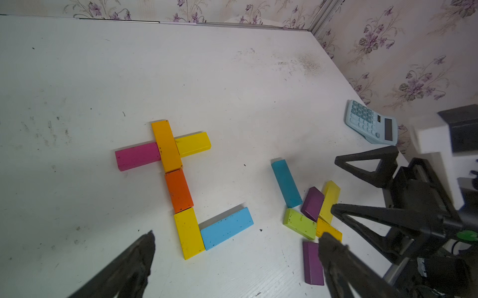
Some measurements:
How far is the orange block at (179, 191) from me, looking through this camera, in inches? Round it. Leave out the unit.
11
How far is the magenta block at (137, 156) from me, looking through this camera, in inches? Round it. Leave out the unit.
11
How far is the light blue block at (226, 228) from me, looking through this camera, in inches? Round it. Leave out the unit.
11
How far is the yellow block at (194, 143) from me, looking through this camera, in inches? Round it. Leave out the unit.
12
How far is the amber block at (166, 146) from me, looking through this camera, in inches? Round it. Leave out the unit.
11
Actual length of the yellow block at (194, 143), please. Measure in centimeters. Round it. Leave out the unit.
6
